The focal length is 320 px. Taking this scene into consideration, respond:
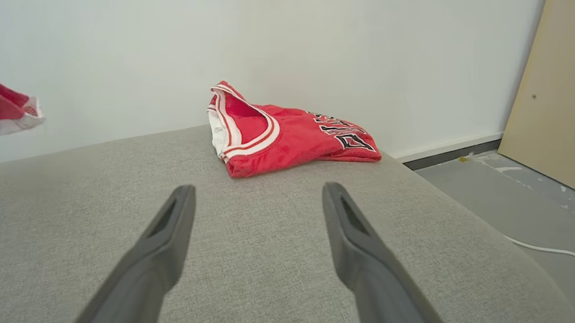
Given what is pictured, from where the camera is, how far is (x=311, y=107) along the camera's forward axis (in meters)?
0.779

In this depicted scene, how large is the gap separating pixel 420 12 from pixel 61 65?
30.84 inches

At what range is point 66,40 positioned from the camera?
0.534m

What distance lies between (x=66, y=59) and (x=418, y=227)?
24.61 inches

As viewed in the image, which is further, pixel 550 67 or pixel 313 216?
pixel 550 67

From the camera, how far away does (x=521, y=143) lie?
1.023m

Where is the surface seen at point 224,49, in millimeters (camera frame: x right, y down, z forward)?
(-128, -230, 644)

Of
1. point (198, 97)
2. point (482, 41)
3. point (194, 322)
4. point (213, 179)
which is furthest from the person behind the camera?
point (482, 41)

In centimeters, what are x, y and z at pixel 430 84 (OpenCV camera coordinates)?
(38.6, -20.9, 88.2)

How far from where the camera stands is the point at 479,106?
0.989 meters

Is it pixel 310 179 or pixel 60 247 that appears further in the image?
pixel 310 179

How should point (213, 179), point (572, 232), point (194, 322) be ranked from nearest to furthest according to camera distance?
point (194, 322)
point (213, 179)
point (572, 232)

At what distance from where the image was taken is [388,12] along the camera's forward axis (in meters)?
0.746

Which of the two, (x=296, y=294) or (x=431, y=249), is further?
(x=431, y=249)

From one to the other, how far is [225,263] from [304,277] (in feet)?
0.212

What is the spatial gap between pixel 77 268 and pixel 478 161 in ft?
3.711

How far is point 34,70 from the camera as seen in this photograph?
0.534 m

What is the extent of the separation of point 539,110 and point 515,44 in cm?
20.6

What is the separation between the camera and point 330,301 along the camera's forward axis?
233 millimetres

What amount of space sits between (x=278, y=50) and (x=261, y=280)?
0.552m

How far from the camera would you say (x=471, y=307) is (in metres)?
0.240

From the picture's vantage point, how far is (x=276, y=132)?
1.291 feet

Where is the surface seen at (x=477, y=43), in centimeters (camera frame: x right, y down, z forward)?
(51.2, -31.9, 88.2)
